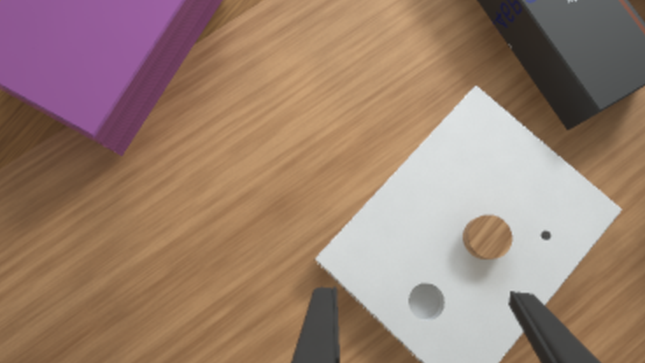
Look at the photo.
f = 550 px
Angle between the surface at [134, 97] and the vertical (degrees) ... 0°
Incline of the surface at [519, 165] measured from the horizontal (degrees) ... 0°
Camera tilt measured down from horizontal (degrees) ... 80°
